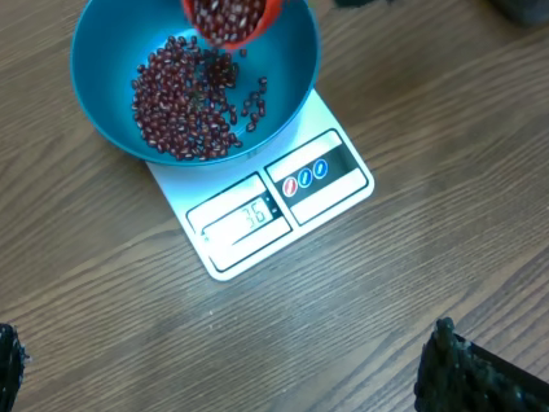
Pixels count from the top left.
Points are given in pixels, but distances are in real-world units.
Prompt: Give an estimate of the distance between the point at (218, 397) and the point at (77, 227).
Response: 18.0 cm

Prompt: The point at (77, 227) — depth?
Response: 34.2 cm

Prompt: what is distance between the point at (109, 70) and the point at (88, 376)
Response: 23.8 cm

